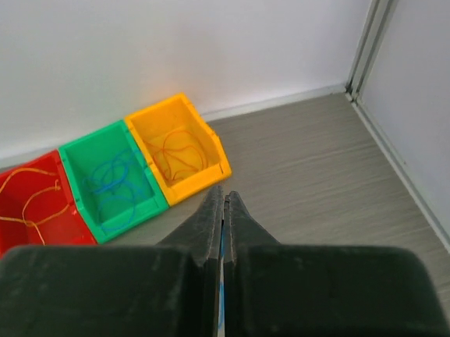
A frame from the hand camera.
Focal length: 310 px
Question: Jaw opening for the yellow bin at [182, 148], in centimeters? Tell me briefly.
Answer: The width of the yellow bin at [182, 148] is 11.8 centimeters.

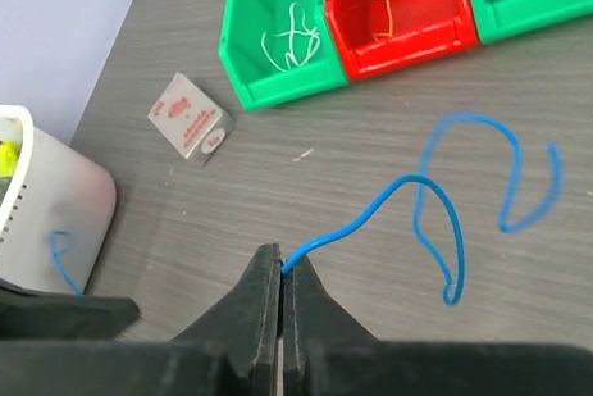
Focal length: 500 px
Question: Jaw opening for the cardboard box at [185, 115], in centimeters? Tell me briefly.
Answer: The width of the cardboard box at [185, 115] is 6.8 centimeters.

